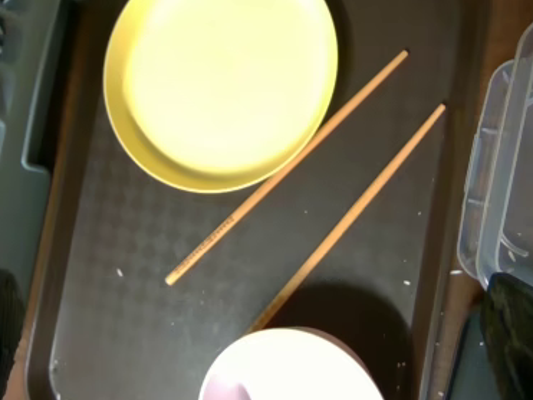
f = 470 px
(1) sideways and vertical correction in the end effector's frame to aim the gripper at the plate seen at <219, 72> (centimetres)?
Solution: 2.2cm to the left / 3.0cm down
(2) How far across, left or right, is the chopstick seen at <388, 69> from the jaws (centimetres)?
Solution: 9.6cm to the right
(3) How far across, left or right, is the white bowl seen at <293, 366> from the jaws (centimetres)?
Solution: 3.1cm to the right
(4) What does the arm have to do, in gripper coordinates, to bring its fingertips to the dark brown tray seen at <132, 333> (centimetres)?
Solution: 8.9cm to the left / 21.5cm down / 19.6cm forward
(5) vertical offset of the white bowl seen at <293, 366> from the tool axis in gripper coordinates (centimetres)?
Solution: 19.2cm down
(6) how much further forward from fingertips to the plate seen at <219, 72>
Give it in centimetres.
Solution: 27.6cm
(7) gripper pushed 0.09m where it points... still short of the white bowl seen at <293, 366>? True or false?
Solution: true
